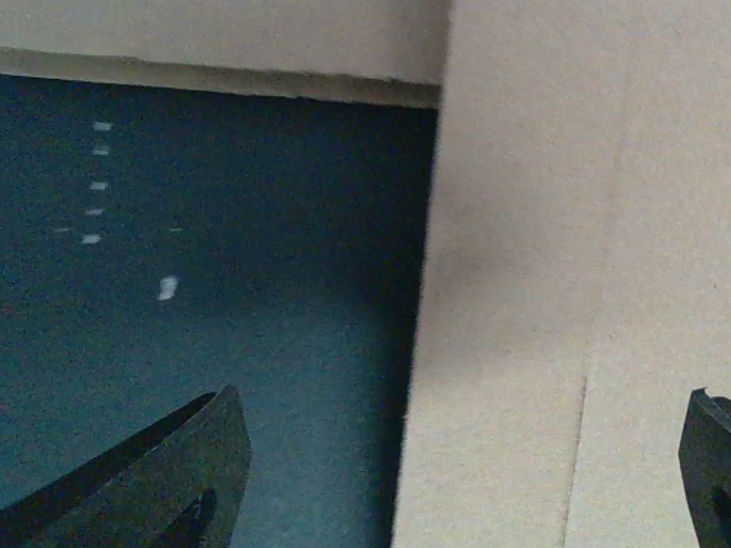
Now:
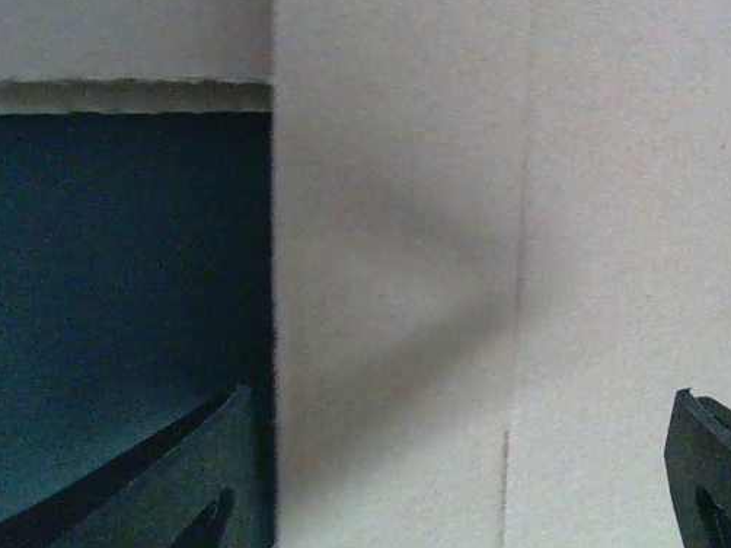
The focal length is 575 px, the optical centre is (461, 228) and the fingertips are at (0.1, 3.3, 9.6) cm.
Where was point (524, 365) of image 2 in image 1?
[604, 321]
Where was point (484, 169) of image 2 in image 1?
[584, 160]
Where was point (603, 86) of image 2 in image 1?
[686, 106]
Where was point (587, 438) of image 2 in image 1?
[653, 398]
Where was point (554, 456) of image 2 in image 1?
[624, 407]
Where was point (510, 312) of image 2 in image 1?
[596, 275]
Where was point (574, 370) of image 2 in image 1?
[646, 336]
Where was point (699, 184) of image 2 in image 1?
out of view
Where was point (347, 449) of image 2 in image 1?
[463, 355]
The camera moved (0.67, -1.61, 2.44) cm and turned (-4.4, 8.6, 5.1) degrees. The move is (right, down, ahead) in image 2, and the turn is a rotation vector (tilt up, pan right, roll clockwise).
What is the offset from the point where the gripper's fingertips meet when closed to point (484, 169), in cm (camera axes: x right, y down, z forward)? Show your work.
Match in image 1: (584, 160)
Lens distortion: small
Without the rotation = (584, 160) rotated by (4.4, -8.6, -5.1) degrees = (489, 110)
Parallax in y = 110 − 169 = -59 px
Pixels from centre = 110 − 228 = -118 px
Depth = (focal length × move down − pixels from centre × move ahead) ÷ parallax = (575 × (-1.61) − (-118) × 2.44) ÷ (-59) = (-925.75 − (-287.92)) ÷ (-59) = -637.83 ÷ (-59) = 10.8 cm
Right of the camera = (x − centre x) × depth ÷ focal length = (484 − 461) × 10.8 ÷ 575 = 0.4 cm
Down from the camera = (y − centre y) × depth ÷ focal length = (169 − 228) × 10.8 ÷ 575 = -1.1 cm
From the fingertips = (right, down, depth) − fingertips = (0.4, -1.1, 10.8) − (0.1, 3.3, 9.6) = (0.3, -4.4, 1.2) cm
Between the fingers? no
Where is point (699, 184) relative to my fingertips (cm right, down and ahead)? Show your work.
Match in image 1: out of view, so can't triangulate
Estimated depth ≈ 13.5 cm
Right of the camera = (x − centre x) × depth ÷ focal length = (699 − 461) × 13.5 ÷ 575 = 5.6 cm
Down from the camera = (y − centre y) × depth ÷ focal length = (184 − 228) × 13.5 ÷ 575 = -1.0 cm
From the fingertips = (right, down, depth) − fingertips = (5.6, -1.0, 13.5) − (0.1, 3.3, 9.6) = (5.5, -4.3, 3.9) cm
Between the fingers? no
